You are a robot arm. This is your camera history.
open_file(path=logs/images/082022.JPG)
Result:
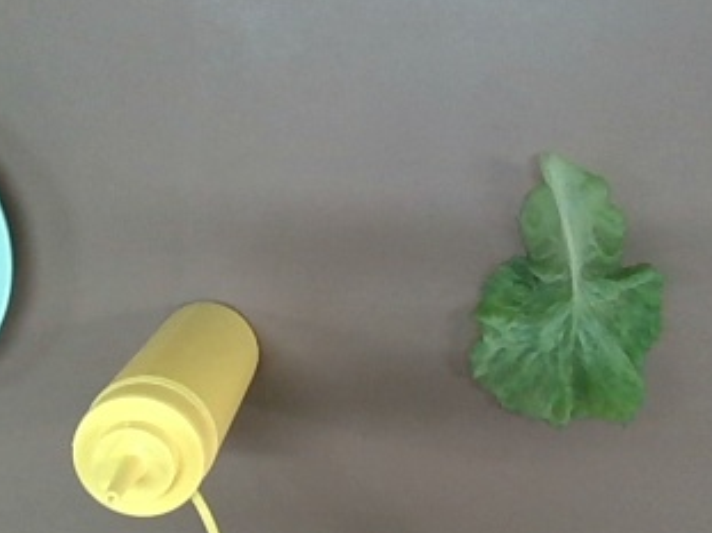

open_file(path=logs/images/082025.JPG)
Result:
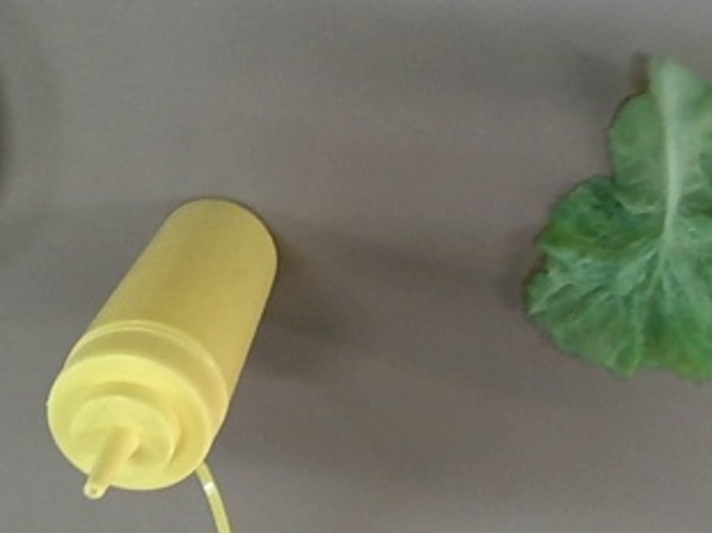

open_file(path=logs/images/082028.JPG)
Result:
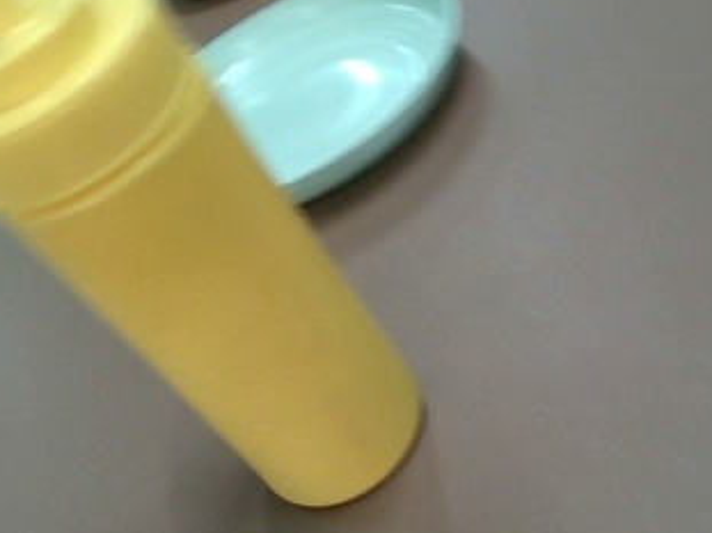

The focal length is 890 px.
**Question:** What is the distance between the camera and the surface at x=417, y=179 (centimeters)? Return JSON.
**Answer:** {"estimate_cm": 40.2}

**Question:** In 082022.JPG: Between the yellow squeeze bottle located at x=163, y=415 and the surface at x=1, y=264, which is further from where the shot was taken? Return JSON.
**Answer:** {"estimate": "surface at x=1, y=264"}

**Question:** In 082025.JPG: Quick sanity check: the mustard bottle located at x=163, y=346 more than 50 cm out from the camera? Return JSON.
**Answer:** {"estimate": false}

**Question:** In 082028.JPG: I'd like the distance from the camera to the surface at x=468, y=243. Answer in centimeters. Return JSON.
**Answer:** {"estimate_cm": 35.5}

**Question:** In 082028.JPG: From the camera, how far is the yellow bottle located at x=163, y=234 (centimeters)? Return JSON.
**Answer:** {"estimate_cm": 22.3}

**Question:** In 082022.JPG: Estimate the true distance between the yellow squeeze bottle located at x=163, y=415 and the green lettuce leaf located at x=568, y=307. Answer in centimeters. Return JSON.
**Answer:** {"estimate_cm": 25.1}

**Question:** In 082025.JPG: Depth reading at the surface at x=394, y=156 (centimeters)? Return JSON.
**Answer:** {"estimate_cm": 44.7}

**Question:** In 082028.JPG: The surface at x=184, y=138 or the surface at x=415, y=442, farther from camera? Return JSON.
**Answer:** {"estimate": "surface at x=415, y=442"}

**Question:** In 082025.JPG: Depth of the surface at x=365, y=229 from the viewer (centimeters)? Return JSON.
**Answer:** {"estimate_cm": 46.5}

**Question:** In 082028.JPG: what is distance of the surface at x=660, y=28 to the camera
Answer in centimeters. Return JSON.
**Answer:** {"estimate_cm": 39.9}

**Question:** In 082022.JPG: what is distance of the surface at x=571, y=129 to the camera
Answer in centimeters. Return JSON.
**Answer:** {"estimate_cm": 52.0}

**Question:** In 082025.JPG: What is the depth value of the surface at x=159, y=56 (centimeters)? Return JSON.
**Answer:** {"estimate_cm": 44.0}

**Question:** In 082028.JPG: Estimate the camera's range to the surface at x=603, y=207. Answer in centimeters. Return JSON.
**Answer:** {"estimate_cm": 33.4}

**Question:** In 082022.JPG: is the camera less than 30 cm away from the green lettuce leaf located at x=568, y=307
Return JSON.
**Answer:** {"estimate": false}

